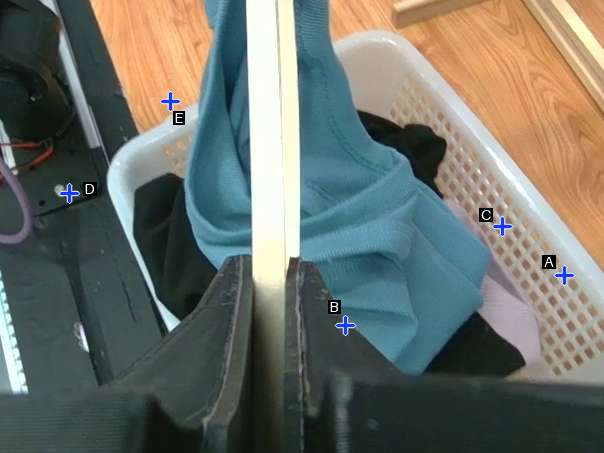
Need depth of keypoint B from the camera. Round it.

10 cm

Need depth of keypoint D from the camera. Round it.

58 cm

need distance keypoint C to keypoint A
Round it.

6 cm

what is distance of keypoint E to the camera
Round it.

63 cm

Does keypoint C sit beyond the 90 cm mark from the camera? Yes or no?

no

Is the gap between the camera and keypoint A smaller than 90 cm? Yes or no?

yes

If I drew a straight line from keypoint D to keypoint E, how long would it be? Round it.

13 cm

